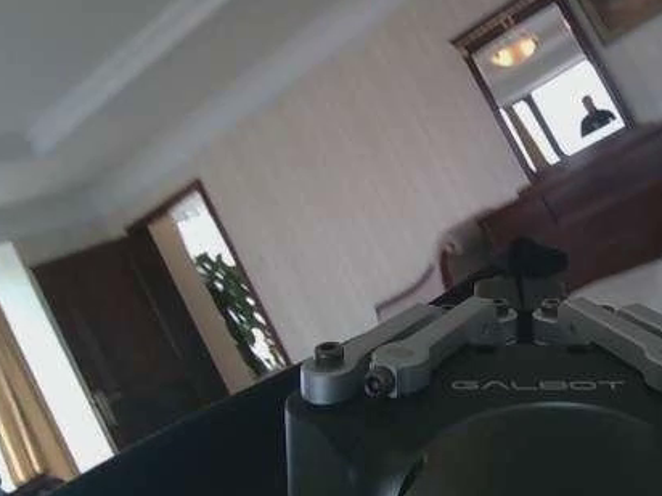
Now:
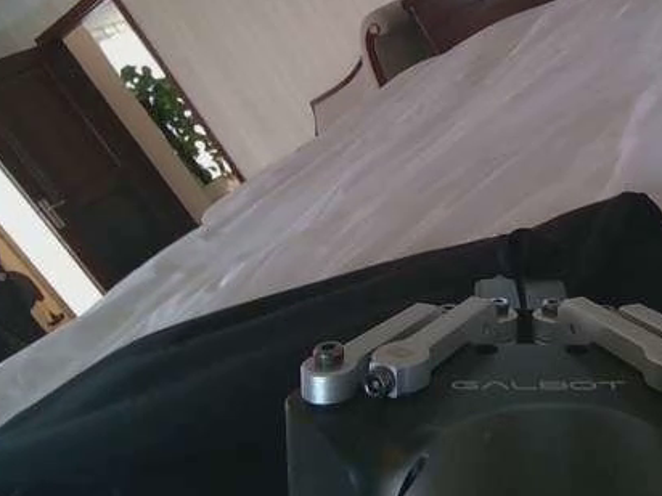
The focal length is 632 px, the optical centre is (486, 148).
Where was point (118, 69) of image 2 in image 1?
[193, 256]
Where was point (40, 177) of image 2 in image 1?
[102, 367]
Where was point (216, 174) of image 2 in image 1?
[270, 366]
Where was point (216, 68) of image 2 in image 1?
[287, 265]
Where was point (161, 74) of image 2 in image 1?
[232, 262]
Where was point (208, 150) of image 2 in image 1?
[265, 339]
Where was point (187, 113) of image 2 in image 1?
[250, 300]
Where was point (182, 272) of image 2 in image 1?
out of view
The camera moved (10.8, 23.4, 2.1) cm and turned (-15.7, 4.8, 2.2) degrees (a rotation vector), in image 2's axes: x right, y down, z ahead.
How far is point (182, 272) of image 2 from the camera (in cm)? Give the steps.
Match in image 1: out of view, so can't triangulate
Depth by eye ≈ 84.5 cm
